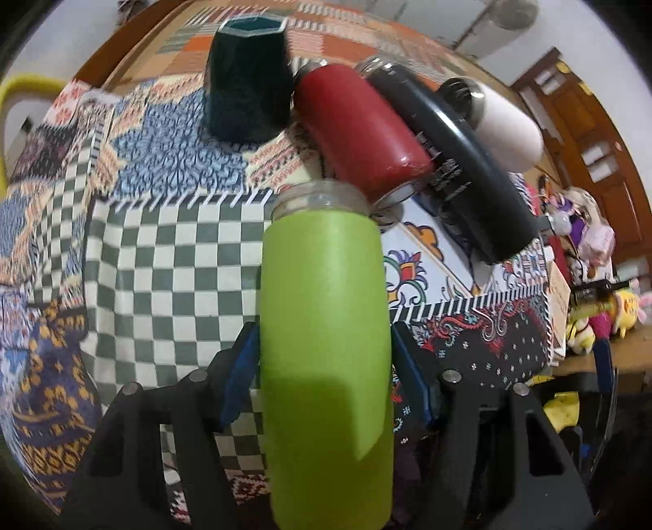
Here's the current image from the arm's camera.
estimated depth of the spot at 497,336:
18.0 centimetres
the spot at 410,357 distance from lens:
8.3 centimetres
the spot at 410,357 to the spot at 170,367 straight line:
12.9 centimetres
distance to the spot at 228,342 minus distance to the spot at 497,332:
-5.1 centimetres
